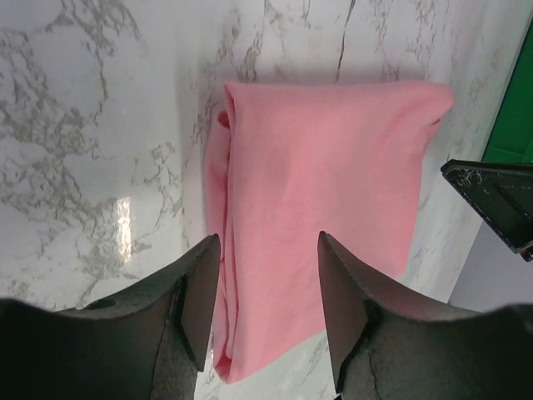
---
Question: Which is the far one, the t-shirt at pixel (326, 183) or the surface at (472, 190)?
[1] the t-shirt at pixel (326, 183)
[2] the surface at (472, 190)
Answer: 2

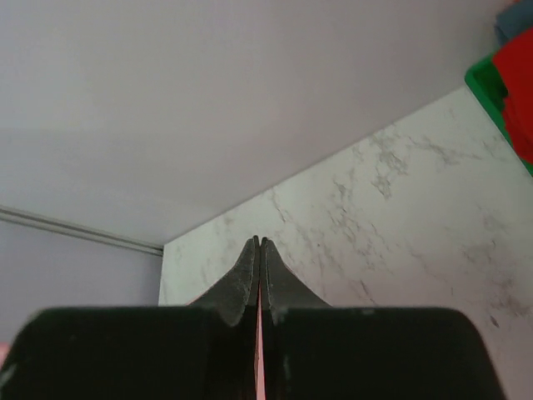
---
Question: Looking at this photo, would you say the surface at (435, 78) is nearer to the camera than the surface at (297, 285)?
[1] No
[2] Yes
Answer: 1

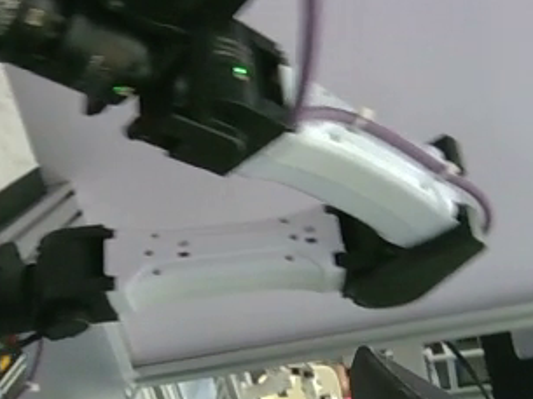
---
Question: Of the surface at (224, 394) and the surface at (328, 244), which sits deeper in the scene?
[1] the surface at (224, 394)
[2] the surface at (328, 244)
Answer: 1

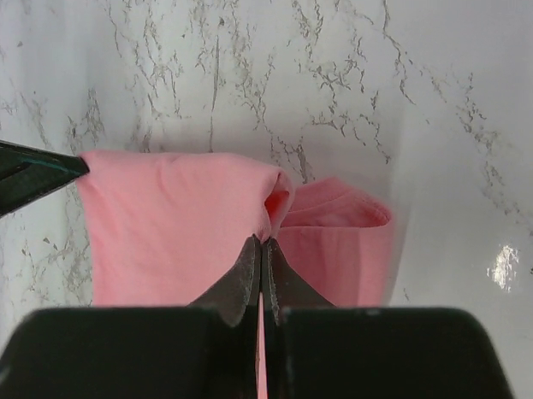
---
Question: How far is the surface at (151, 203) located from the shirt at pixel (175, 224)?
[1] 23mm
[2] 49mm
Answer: 1

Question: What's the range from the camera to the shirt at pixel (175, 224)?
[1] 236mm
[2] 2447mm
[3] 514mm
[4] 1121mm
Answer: 1

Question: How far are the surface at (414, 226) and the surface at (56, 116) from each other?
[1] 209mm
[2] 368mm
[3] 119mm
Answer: 2

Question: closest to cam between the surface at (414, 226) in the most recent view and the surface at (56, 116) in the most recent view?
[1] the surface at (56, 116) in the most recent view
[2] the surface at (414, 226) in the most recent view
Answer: 2

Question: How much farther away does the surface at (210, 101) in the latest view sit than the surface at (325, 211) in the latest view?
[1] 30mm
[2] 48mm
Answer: 2

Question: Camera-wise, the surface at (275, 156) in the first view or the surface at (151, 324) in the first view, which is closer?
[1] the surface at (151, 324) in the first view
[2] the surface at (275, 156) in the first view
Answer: 1

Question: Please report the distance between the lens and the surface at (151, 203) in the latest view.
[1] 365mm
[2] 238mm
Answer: 2

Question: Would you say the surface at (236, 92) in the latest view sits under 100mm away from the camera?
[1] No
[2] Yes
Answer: 1

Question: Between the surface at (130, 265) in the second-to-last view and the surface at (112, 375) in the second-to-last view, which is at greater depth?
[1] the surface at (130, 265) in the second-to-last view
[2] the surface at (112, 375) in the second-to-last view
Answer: 2

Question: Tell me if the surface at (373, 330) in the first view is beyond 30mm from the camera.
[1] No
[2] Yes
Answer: 2

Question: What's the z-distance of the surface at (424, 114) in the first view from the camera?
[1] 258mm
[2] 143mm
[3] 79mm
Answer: 1

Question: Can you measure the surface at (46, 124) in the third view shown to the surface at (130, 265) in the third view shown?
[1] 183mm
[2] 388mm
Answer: 2

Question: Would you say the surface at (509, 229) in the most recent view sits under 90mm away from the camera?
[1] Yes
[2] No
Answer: 2

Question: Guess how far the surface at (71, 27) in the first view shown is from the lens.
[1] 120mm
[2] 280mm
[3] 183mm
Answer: 1

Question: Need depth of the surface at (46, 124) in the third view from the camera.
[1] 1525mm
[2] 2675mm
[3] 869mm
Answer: 3

